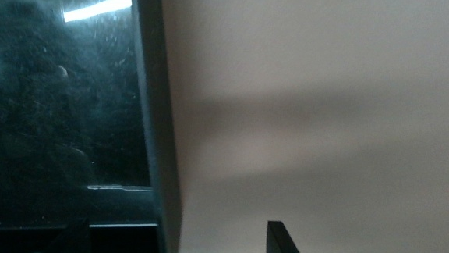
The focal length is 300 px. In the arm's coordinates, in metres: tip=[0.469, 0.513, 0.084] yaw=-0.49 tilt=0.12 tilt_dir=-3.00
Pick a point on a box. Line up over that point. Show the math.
Box: at (61, 130)
Where the gripper would land: (198, 169)
Error right in the picture ~ -0.114 m
Error up in the picture ~ 0.032 m
Picture right, in the arm's axes = (cos(yaw), sin(yaw)) = (cos(-0.49), sin(-0.49)) = (0.882, -0.471)
Picture up, in the arm's axes = (-sin(yaw), cos(yaw)) = (0.471, 0.882)
Move = error right * picture right + error up * picture up = -0.114 * (0.882, -0.471) + 0.032 * (0.471, 0.882) = (-0.085, 0.082) m
New position = tip + move = (0.469, 0.513) + (-0.085, 0.082) = (0.384, 0.595) m
Length of the move = sqrt((-0.085)**2 + 0.082**2) = 0.118 m
Lined up before moving (within 0.02 m)? 0.118 >= 0.02, so no
